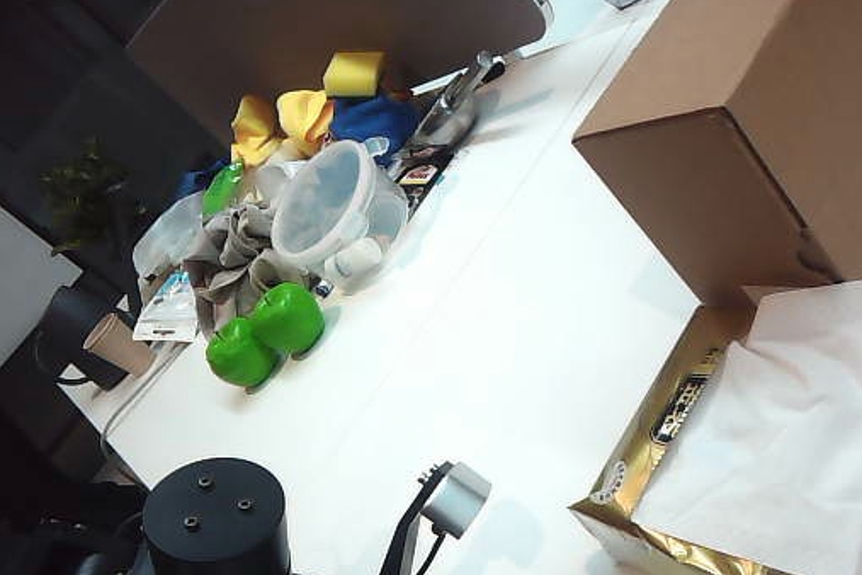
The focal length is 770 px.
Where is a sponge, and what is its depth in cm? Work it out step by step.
Position in the image: (351, 77)
Opposite edges: (325, 74), (381, 74)
Size in the image = 381 - 325 = 56 px
Actual size ≈ 8.1 cm
Depth = focal length * actual size / size in the image = 770 * 8.1 / 56 = 111.4 cm
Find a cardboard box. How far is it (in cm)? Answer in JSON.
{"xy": [771, 130], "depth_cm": 29.8}
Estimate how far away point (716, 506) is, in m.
0.327
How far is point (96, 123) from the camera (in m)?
3.604
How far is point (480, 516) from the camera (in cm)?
52.0
